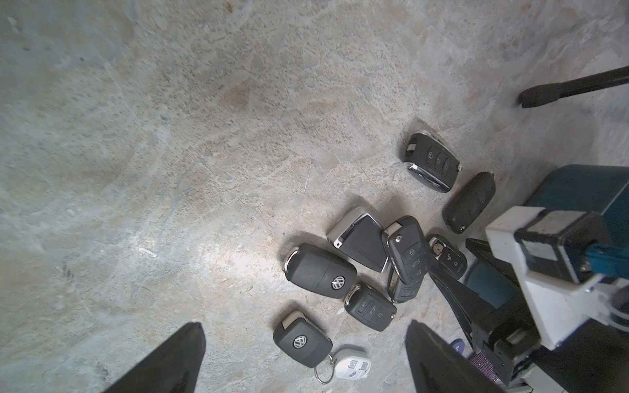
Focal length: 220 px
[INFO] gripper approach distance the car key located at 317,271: 0.07 meters.
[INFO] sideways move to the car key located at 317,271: Right: 0.01 meters.
